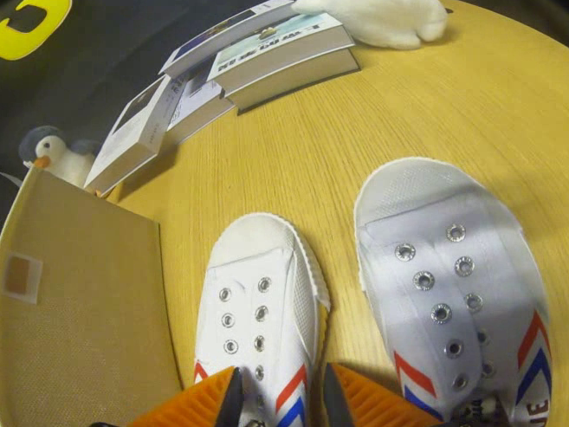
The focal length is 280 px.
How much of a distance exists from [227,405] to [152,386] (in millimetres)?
135

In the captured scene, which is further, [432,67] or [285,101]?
[285,101]

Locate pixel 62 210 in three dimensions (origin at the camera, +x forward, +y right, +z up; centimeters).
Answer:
(20.3, -20.1, 1.3)

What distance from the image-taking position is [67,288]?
167 mm

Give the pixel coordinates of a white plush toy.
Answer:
(375, 1)

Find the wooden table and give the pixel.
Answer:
(566,152)

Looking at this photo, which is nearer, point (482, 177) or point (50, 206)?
point (482, 177)

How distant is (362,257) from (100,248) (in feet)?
0.74

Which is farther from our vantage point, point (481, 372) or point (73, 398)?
point (73, 398)

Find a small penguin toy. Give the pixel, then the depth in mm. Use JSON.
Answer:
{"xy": [54, 152], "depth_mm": 392}

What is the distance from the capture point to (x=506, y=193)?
0.493ft

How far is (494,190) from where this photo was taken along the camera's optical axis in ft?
0.51

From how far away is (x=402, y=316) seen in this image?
0.377 feet

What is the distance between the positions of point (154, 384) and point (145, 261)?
0.15 m

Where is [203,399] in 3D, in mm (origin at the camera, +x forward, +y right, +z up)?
(93, -35, -90)

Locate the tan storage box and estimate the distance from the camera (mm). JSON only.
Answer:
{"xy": [81, 319], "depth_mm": 162}

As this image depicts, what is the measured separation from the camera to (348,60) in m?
0.27

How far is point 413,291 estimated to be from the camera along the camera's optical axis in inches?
4.64

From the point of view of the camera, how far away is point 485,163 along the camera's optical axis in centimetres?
16.7

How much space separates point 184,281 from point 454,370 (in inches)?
9.63

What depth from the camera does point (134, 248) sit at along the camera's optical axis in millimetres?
265
